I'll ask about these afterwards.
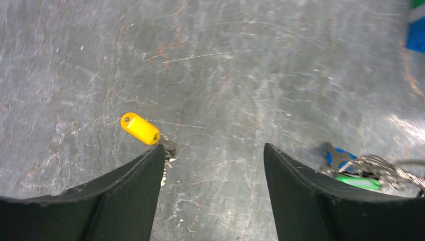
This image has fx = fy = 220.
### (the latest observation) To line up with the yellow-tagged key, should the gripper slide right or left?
left

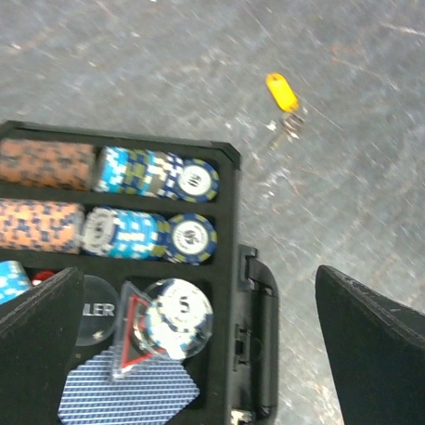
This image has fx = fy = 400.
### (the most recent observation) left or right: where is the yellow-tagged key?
right

